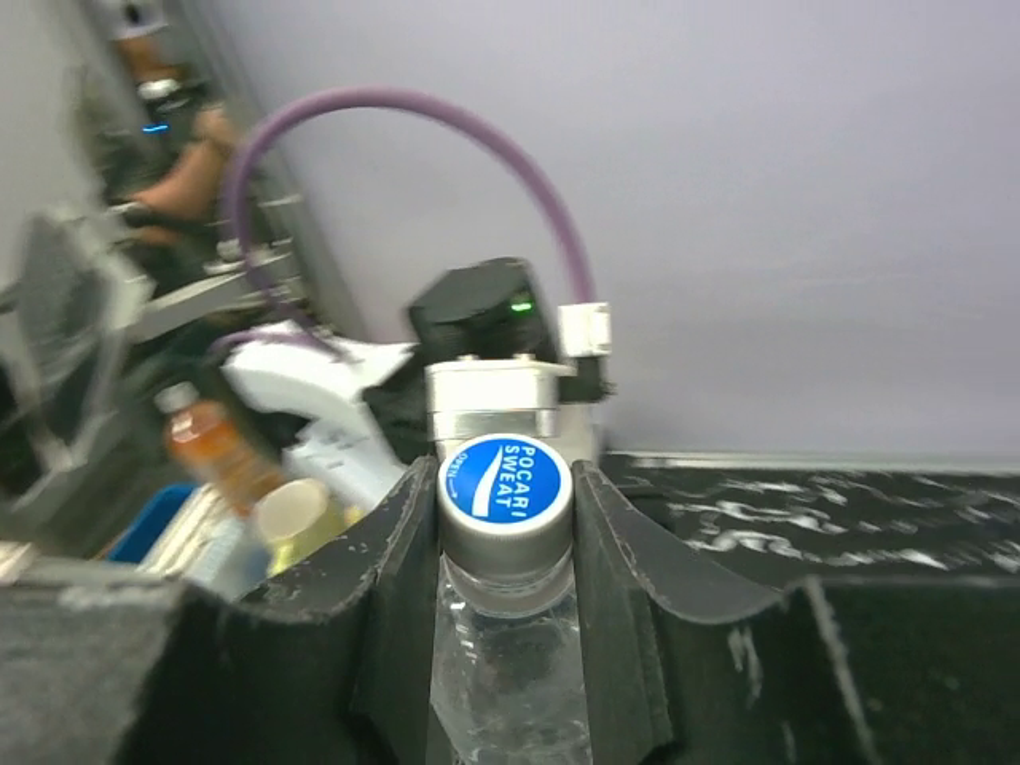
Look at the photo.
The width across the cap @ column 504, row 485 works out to 2.6 cm.
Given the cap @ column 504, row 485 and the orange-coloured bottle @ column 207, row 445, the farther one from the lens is the orange-coloured bottle.
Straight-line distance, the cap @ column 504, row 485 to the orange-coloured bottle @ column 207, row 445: 75.2 cm.
